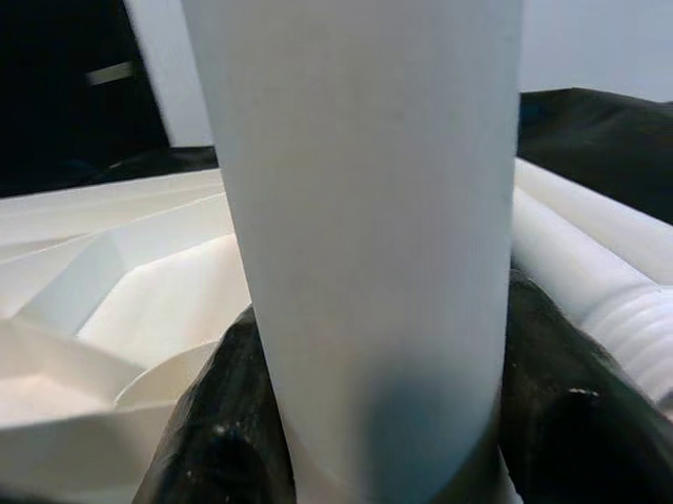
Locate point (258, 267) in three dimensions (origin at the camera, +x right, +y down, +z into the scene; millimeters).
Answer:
(-11, 2, 56)

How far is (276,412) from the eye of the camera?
0.062 m

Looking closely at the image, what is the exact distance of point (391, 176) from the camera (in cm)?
4.8

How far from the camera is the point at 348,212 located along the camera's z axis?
0.050 meters

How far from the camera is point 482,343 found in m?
0.056

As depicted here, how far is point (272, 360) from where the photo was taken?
6.0cm

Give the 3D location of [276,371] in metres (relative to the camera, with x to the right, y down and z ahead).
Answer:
(-0.009, 0.018, 0.060)

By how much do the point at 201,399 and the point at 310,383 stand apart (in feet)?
0.052

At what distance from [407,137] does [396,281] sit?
17mm

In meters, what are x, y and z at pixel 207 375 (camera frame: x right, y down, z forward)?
(-0.020, 0.019, 0.063)

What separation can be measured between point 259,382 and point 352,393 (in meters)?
0.015

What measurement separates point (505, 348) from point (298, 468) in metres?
0.036

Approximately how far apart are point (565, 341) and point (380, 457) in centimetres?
3.0

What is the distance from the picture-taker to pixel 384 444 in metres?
0.056

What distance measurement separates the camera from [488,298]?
0.055 metres

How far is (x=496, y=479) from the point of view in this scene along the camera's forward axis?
65 mm

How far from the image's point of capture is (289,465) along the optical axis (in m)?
0.065
